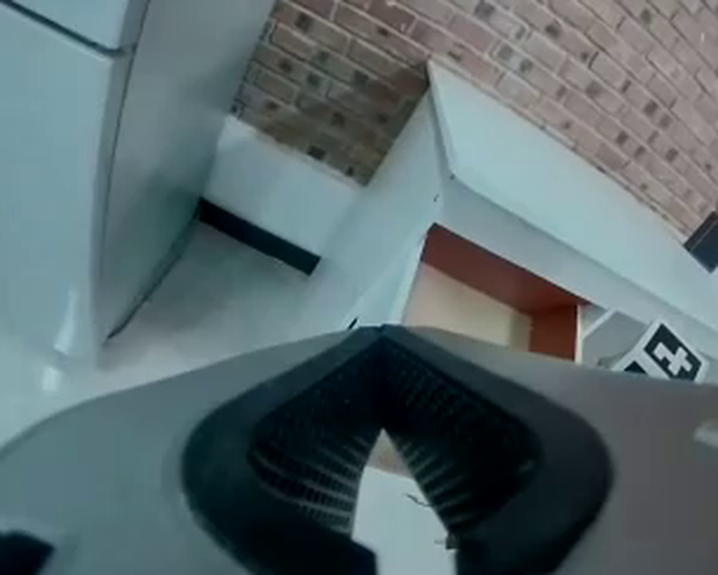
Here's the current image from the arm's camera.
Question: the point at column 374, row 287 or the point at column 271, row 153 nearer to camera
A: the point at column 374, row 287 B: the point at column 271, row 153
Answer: A

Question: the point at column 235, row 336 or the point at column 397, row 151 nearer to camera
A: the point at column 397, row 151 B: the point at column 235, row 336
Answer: A

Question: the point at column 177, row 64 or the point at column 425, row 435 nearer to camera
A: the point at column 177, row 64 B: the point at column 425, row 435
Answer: B

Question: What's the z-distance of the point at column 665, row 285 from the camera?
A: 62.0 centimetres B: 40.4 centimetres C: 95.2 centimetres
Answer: B

